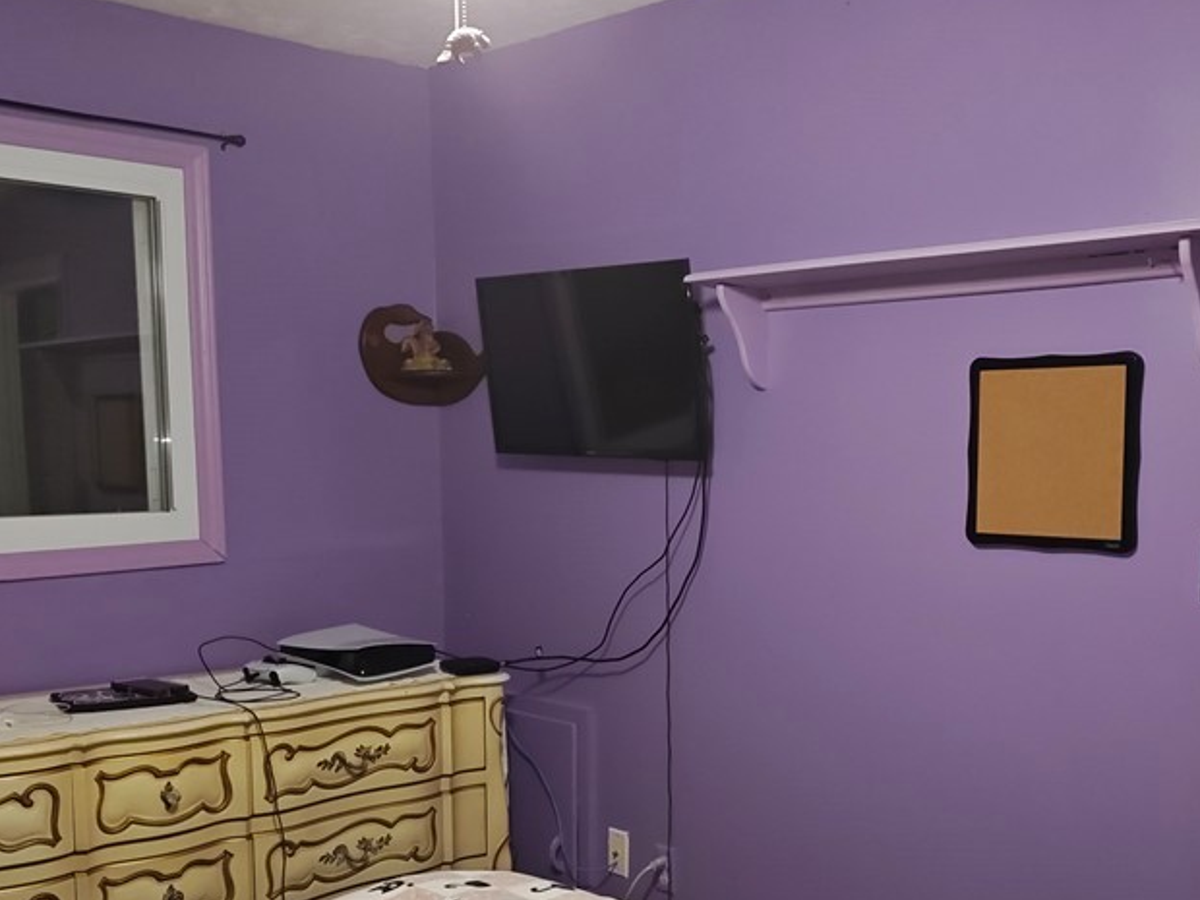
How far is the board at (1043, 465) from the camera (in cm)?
263.8
